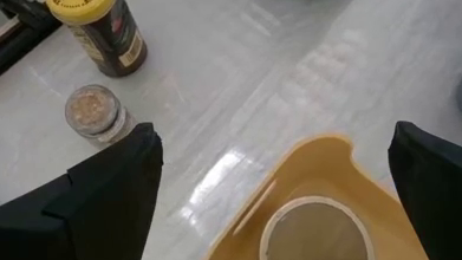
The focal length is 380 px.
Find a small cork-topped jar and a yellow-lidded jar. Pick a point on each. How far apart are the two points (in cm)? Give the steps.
Small cork-topped jar: at (98, 118), depth ≈ 29.0 cm
Yellow-lidded jar: at (85, 1), depth ≈ 26.7 cm
Offset in the image plane ≈ 8.4 cm
Depth offset = 29.0 - 26.7 = 2.3 cm
Distance = √(offset in the image plane² + depth offset²) = √(8.4² + 2.3²) = 8.7 cm
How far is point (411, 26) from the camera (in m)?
0.38
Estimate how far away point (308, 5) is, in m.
0.39
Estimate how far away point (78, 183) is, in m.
0.07
